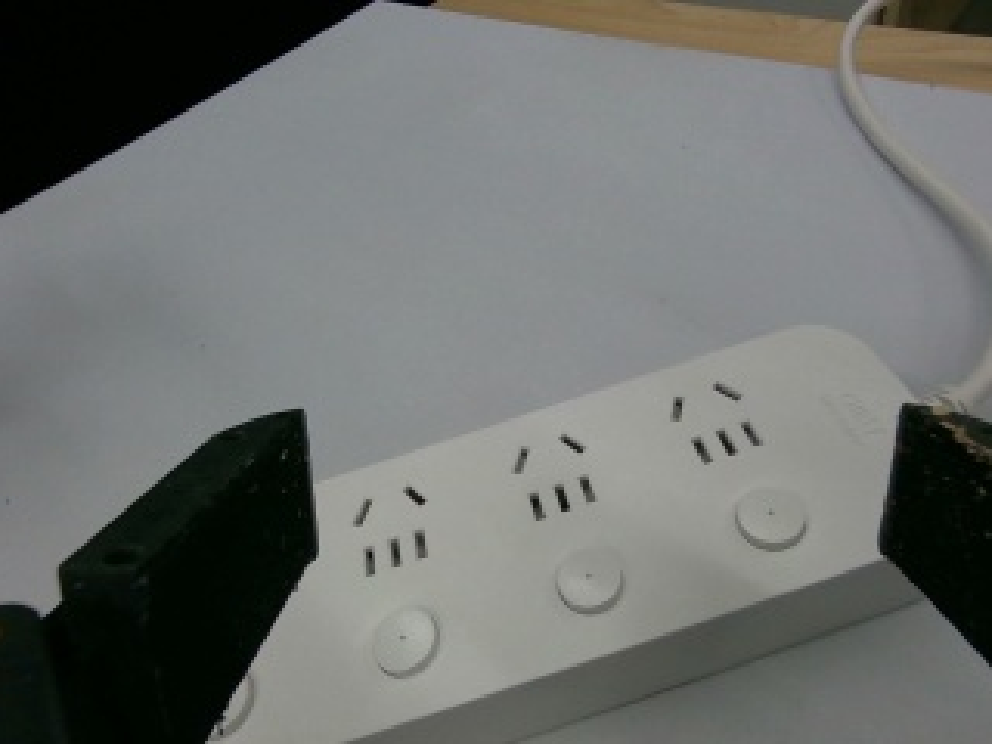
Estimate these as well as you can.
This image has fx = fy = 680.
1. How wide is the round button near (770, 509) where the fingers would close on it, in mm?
14 millimeters
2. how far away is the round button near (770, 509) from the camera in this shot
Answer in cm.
14.7 centimeters
